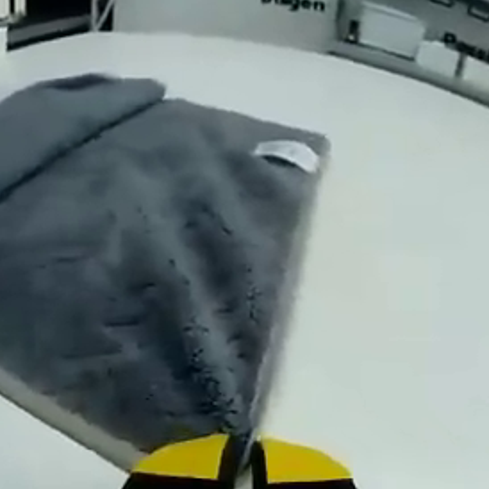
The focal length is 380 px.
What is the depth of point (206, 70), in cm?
54.6
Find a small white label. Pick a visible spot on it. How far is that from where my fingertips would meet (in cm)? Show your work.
Where the fingertips would meet: pixel (258, 415), depth ≈ 12.8 cm
Small white label: pixel (290, 154), depth ≈ 28.9 cm
Forward = object depth - fingertip depth = 28.9 - 12.8 = 16.1 cm
Right of the fingertips ≈ 3.9 cm
Down from the fingertips ≈ -14.1 cm
Straight-line distance = sqrt(forward^2 + right^2 + down^2) = sqrt(16.1^2 + 3.9^2 + (-14.1)^2) = 21.8 cm
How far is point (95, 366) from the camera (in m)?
0.133
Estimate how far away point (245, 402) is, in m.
0.127
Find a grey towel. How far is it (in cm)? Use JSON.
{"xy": [104, 250], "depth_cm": 18.3}
